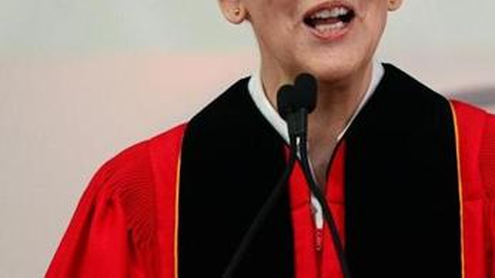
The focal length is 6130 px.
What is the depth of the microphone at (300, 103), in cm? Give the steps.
Opposite edges: (300, 73), (300, 140)
Actual size across the line of sight ≈ 5.3 cm
Size in pixels = 140 − 73 = 67 px
Depth = focal length × actual size / size in pixels = 6130 × 5.3 / 67 = 484.9 cm
